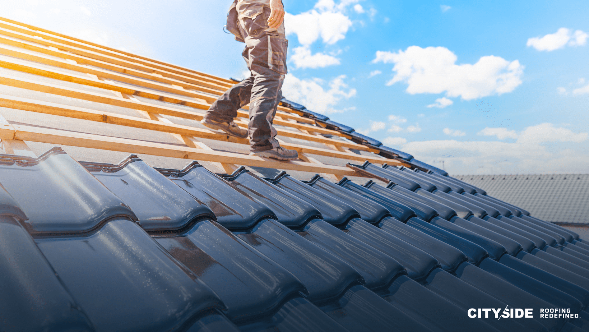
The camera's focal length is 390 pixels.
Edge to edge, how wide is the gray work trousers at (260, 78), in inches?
Best guess: 15.0 inches.
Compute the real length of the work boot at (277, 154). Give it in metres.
It's about 0.299 metres long.
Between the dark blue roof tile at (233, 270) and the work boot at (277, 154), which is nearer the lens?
Going with the dark blue roof tile.
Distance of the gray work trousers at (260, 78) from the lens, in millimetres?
The gray work trousers at (260, 78) sits about 2440 millimetres away.
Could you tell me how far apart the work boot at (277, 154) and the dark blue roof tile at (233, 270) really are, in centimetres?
My estimate is 135.6 centimetres.
